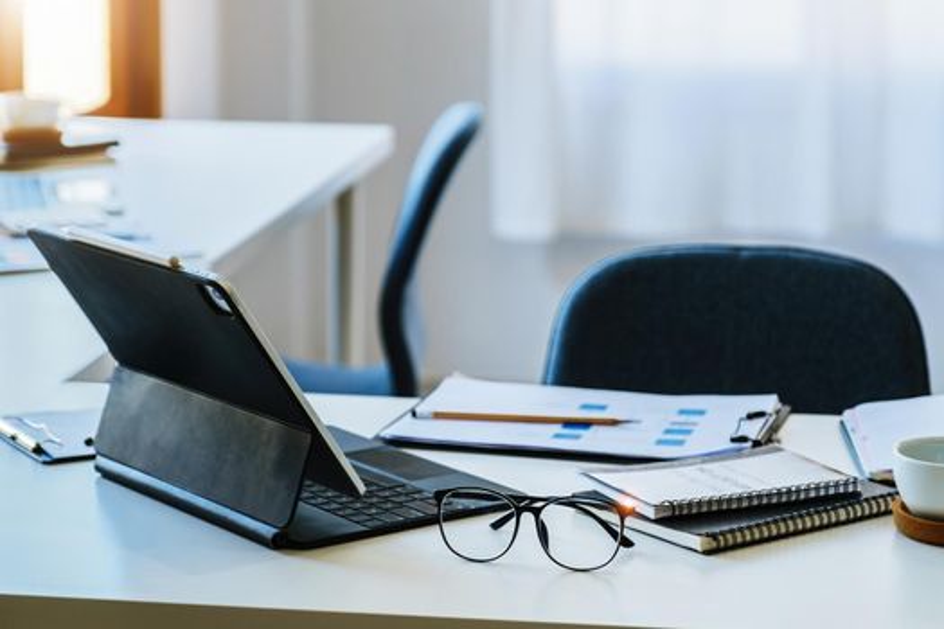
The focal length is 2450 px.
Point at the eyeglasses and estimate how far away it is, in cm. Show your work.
Location: (552, 522)
Edge pixels: (439, 516), (632, 541)
Apparent size = sqrt((632 - 439)^2 + (541 - 516)^2) = 195 px
Real size ≈ 14.0 cm
Distance = focal length * real size / apparent size = 2450 * 14.0 / 195 = 175.9 cm
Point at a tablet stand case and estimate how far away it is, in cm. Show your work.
Location: (202, 455)
Edge pixels: (103, 412), (297, 498)
Apparent size = sqrt((297 - 103)^2 + (498 - 412)^2) = 212 px
Real size ≈ 15.8 cm
Distance = focal length * real size / apparent size = 2450 * 15.8 / 212 = 182.6 cm
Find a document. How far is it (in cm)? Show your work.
Location: (585, 419)
Edge pixels: (387, 426), (775, 423)
Apparent size = sqrt((775 - 387)^2 + (426 - 423)^2) = 388 px
Real size ≈ 32.2 cm
Distance = focal length * real size / apparent size = 2450 * 32.2 / 388 = 203.3 cm
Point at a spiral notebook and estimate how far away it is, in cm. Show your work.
Location: (766, 520)
Edge pixels: (630, 527), (892, 498)
Apparent size = sqrt((892 - 630)^2 + (527 - 498)^2) = 264 px
Real size ≈ 19.0 cm
Distance = focal length * real size / apparent size = 2450 * 19.0 / 264 = 176.3 cm
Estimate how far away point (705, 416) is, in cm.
204.5
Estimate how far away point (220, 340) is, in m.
1.754
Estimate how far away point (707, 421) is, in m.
2.030
